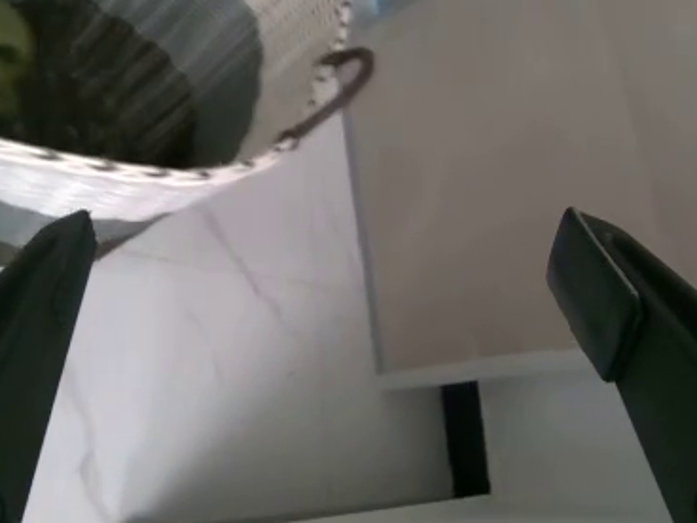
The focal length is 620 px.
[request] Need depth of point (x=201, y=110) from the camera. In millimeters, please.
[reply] Approximately 862 mm
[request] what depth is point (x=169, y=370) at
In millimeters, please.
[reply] Approximately 921 mm
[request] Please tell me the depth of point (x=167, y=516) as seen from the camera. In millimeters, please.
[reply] Approximately 870 mm
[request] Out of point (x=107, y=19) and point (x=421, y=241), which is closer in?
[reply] Point (x=107, y=19)
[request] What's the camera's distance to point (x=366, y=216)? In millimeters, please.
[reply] Approximately 1317 mm
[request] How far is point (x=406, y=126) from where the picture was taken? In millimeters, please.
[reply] Approximately 1284 mm
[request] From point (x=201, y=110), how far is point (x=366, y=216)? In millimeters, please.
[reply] Approximately 532 mm
